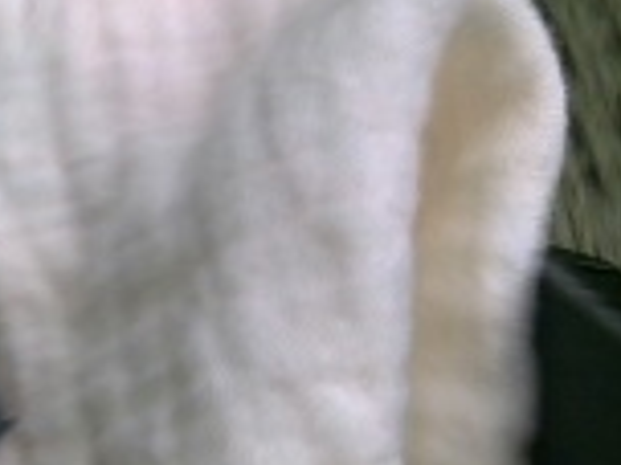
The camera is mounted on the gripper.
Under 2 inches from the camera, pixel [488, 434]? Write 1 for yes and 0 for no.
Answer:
0
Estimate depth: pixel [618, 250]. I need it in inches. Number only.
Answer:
6.3
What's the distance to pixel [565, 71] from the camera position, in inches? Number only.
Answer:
6.8
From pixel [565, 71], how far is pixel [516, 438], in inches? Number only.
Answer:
3.5
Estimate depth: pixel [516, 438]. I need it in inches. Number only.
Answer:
4.1
